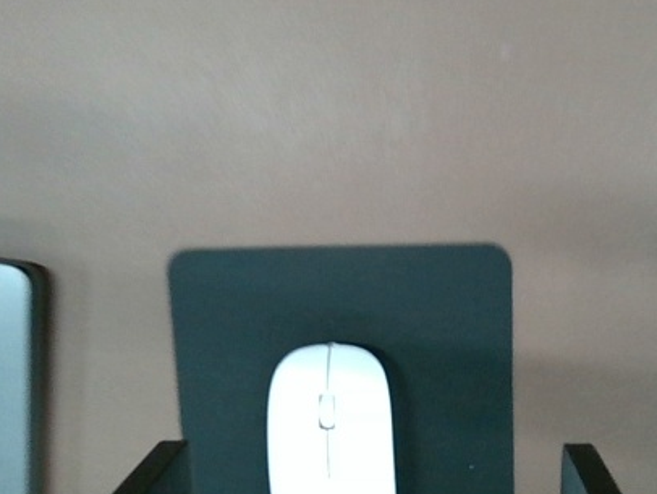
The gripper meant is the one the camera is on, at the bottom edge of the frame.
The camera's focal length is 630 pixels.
**How far away along the pointing direction is the mouse seen at (330, 410) from the gripper fingertips?**
110 mm

**What lateral offset separates the mouse seen at (330, 410) from the gripper's fingertips?**
left by 27 mm

